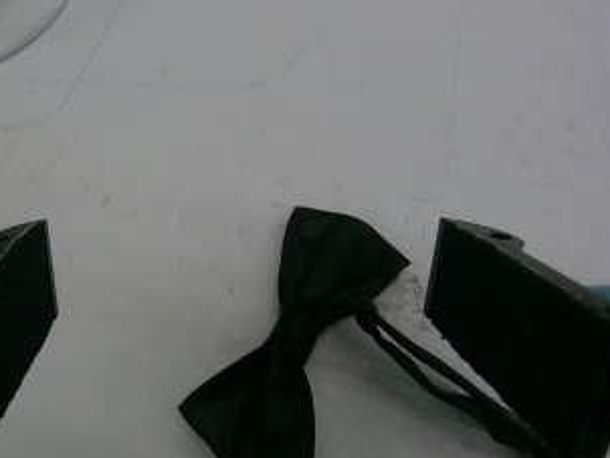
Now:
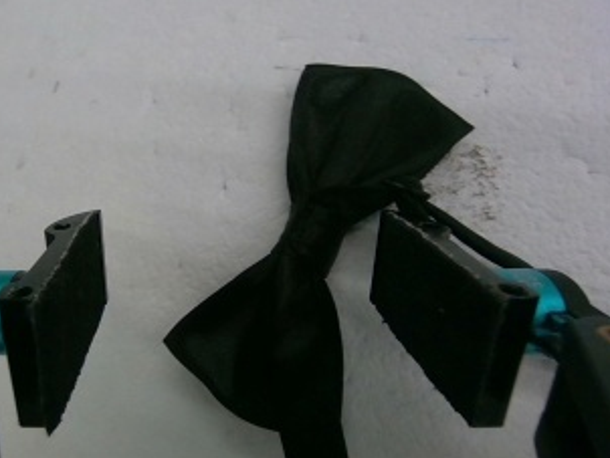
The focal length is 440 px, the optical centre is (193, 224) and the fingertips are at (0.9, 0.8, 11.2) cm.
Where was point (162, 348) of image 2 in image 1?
[177, 415]
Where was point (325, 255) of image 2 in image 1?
[304, 349]
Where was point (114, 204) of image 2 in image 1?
[144, 298]
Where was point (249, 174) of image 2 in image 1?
[250, 283]
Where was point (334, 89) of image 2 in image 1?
[314, 227]
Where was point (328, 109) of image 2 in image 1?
[309, 241]
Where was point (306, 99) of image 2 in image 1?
[292, 232]
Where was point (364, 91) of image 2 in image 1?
[335, 230]
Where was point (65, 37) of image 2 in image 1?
[115, 165]
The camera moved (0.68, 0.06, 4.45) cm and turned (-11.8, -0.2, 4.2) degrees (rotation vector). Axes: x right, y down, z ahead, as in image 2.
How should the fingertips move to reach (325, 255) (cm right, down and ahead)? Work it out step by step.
Same point in image 1: (304, 349)
Lens distortion: small
Corrected for the turn = (304, 349) rotated by (11.8, 0.2, -4.2) degrees = (307, 247)
Parallax in x = 307 − 325 = -18 px
Pixels from centre = 307 − 193 = 114 px
Depth = (focal length × move right − pixels from centre × move ahead) / parallax = (440 × 0.68 − 114 × 4.45) / (-18) = (299.2 − 507.3) / (-18) = -208.1 / (-18) = 11.6 cm
Right of the camera = (x − centre x) × depth / focal length = (325 − 193) × 11.6 / 440 = 3.5 cm
Down from the camera = (y − centre y) × depth / focal length = (255 − 224) × 11.6 / 440 = 0.8 cm
Offset = (right, down, depth) − fingertips = (3.5, 0.8, 11.6) − (0.9, 0.8, 11.2) = (2.6, 0.0, 0.4) cm
Between the fingers? maybe
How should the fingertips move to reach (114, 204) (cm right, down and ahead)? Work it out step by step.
Same point in image 1: (144, 298)
Lens distortion: small
Corrected for the turn = (144, 298) rotated by (11.8, 0.2, -4.2) degrees = (148, 210)
Parallax in x = 148 − 114 = 34 px
Pixels from centre = 148 − 193 = -45 px
Depth = (focal length × move right − pixels from centre × move ahead) / parallax = (440 × 0.68 − (-45) × 4.45) / 34 = (299.2 − (-200.25)) / 34 = 499.45 / 34 = 14.7 cm
Right of the camera = (x − centre x) × depth / focal length = (114 − 193) × 14.7 / 440 = -2.6 cm
Down from the camera = (y − centre y) × depth / focal length = (204 − 224) × 14.7 / 440 = -0.7 cm
Offset = (right, down, depth) − fingertips = (-2.6, -0.7, 14.7) − (0.9, 0.8, 11.2) = (-3.5, -1.5, 3.5) cm
Between the fingers? no
